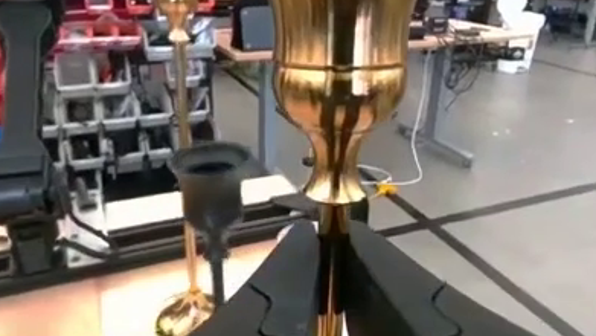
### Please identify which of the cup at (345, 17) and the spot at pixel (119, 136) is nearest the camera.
the cup at (345, 17)

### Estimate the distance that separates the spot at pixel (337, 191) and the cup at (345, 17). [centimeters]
That's roughly 3.4 cm.

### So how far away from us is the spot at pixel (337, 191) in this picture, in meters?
It's 0.099 m away.

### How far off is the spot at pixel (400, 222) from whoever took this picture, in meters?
The spot at pixel (400, 222) sits about 2.239 m away.

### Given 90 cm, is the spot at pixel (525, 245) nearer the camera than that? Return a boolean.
false

